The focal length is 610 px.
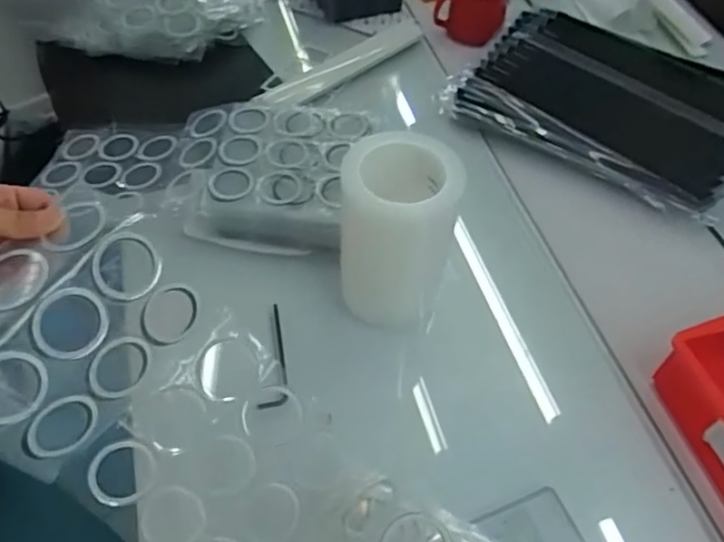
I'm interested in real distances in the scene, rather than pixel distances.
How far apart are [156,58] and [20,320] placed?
63.0 centimetres

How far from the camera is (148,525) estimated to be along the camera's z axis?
49.3 centimetres

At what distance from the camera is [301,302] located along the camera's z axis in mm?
753

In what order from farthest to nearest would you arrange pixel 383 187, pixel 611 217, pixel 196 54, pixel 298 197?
pixel 196 54 > pixel 611 217 > pixel 298 197 > pixel 383 187

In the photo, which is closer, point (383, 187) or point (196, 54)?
point (383, 187)

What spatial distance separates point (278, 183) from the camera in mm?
725

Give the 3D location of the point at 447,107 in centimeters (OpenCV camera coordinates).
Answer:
(12.2, -23.4, 87.2)

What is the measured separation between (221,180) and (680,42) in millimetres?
815

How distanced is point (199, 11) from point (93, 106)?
250 millimetres

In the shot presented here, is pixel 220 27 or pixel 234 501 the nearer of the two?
pixel 234 501

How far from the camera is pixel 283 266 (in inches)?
29.20

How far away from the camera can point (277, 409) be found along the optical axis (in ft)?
2.006

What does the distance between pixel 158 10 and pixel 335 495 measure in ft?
2.505

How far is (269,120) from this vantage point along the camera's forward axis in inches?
30.67

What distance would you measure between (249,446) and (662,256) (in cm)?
55.5

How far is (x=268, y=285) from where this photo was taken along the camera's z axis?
0.756 metres

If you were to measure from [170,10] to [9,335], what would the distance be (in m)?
0.666

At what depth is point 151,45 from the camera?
916 millimetres

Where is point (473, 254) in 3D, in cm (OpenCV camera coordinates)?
(11.4, -1.7, 62.8)

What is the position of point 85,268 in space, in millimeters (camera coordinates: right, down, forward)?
(-197, -2, 436)

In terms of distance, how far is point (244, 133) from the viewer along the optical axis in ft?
2.511

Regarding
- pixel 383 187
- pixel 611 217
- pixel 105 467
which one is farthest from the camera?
pixel 611 217

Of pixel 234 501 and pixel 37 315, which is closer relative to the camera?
pixel 37 315
